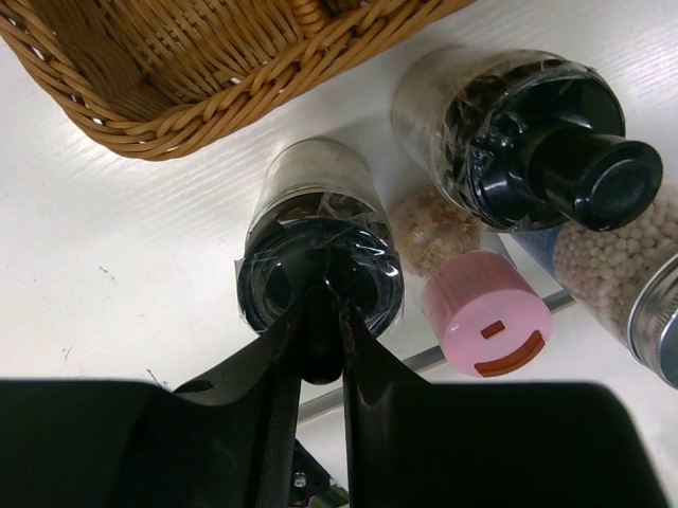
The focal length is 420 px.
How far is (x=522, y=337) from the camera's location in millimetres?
174

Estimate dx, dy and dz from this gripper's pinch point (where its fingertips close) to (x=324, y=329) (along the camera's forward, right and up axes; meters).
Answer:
(-0.021, 0.002, -0.006)

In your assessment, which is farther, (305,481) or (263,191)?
(305,481)

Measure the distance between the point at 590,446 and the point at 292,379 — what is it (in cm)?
8.3

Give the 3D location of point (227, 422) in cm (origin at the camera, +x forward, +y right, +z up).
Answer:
(4.8, -1.3, -1.9)

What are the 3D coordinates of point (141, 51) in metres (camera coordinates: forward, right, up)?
(0.199, -0.095, 0.100)

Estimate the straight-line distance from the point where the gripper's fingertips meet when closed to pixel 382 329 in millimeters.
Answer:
28

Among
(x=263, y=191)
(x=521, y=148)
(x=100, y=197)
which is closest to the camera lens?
(x=521, y=148)

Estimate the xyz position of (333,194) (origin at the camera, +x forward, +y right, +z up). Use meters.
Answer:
(0.163, -0.002, 0.025)

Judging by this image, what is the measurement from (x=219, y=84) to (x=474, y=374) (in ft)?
0.61

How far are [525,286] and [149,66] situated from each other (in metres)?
0.20

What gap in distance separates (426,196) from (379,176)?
30 mm

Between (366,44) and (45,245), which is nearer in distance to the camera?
(366,44)

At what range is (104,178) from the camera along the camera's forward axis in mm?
235

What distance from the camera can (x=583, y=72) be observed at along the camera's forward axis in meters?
0.13

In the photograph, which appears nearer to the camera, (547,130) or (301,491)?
(547,130)

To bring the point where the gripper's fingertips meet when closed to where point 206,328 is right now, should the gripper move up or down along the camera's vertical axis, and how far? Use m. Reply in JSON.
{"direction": "down", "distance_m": 0.033}

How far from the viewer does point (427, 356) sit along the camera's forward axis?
315mm

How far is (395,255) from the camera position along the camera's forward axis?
0.510ft

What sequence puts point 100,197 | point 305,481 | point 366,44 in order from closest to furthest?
1. point 366,44
2. point 100,197
3. point 305,481

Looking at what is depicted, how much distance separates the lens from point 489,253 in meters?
0.19

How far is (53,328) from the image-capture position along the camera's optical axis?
0.28 m

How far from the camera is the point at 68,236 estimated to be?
0.820ft

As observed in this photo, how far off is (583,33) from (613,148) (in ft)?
0.52

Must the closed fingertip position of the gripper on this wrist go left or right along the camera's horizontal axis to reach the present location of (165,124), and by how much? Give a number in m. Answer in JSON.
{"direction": "left", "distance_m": 0.063}

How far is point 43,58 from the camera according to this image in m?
0.15

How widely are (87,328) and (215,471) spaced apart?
277 millimetres
